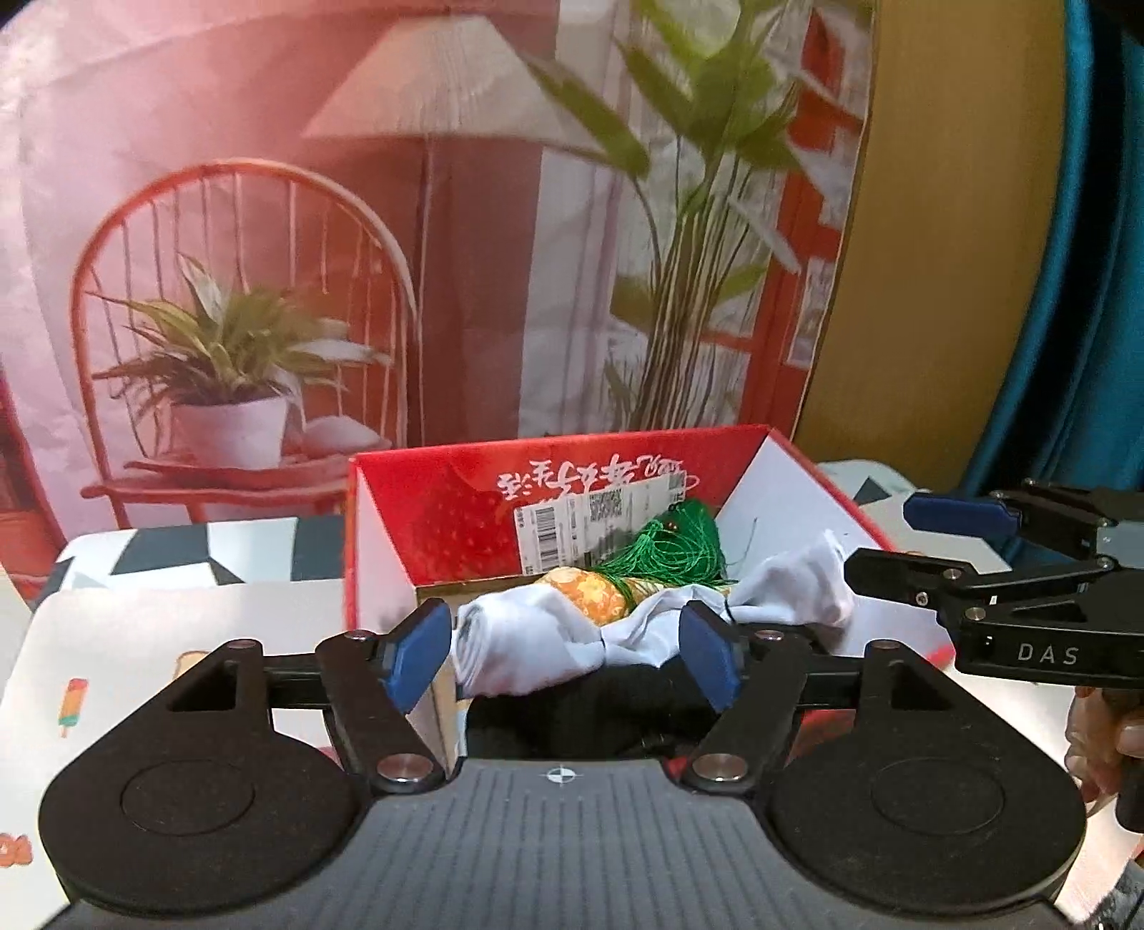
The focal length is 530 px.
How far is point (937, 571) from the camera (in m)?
0.156
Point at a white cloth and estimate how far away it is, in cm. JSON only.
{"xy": [572, 636], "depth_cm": 23.1}
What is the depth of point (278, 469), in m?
0.545
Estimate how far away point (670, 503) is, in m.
0.414
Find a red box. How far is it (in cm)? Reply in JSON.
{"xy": [428, 501], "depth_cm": 35.4}
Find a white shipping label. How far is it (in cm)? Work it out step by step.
Pixel: (593, 518)
Edge pixels: (518, 543), (662, 511)
Apparent size = √((662 − 518)² + (543 − 511)²) = 148 px
True size ≈ 11.6 cm
Depth = focal length × true size ÷ apparent size = 530 × 11.6 ÷ 148 = 41.5 cm
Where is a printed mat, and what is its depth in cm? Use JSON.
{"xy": [144, 644], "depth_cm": 29.8}
